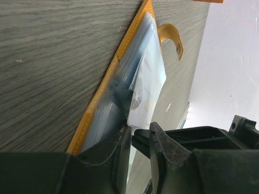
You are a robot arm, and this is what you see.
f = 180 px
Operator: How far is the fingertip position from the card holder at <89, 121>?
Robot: 4.5cm
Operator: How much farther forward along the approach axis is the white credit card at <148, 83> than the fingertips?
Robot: 4.6cm
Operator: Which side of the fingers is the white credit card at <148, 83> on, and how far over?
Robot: right 0.9cm
